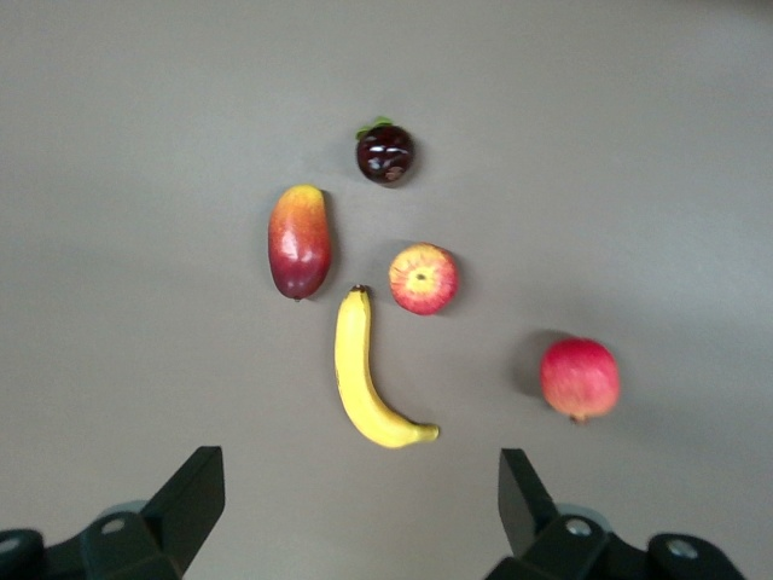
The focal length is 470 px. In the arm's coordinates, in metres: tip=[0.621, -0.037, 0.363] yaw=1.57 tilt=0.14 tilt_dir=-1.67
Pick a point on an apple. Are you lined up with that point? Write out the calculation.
Apple: pixel (423, 278)
Where the gripper would land: (426, 325)
Offset right in the picture ≈ 0.002 m
Offset up in the picture ≈ 0.055 m
Picture right, in the arm's axes = (cos(yaw), sin(yaw)) = (cos(1.57), sin(1.57)) = (0.001, 1.000)
Picture up, in the arm's axes = (-sin(yaw), cos(yaw)) = (-1.000, 0.001)
Move = offset right * picture right + offset up * picture up = 0.002 * (0.001, 1.000) + 0.055 * (-1.000, 0.001) = (-0.055, 0.002) m
Target = tip + move = (0.621, -0.037) + (-0.055, 0.002) = (0.566, -0.035) m
Length of the move = sqrt((-0.055)^2 + 0.002^2) = 0.055 m
Lined up (within 0.02 m)? 0.055 >= 0.02, so no
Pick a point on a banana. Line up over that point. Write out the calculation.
Banana: pixel (364, 387)
Where the gripper would land: (426, 325)
Offset right in the picture ≈ -0.066 m
Offset up in the picture ≈ -0.064 m
Picture right, in the arm's axes = (cos(yaw), sin(yaw)) = (cos(1.57), sin(1.57)) = (0.001, 1.000)
Picture up, in the arm's axes = (-sin(yaw), cos(yaw)) = (-1.000, 0.001)
Move = offset right * picture right + offset up * picture up = -0.066 * (0.001, 1.000) + (-0.064) * (-1.000, 0.001) = (0.064, -0.066) m
Target = tip + move = (0.621, -0.037) + (0.064, -0.066) = (0.685, -0.103) m
Length of the move = sqrt(0.064^2 + (-0.066)^2) = 0.092 m
Already lined up (within 0.02 m)? 0.092 >= 0.02, so no
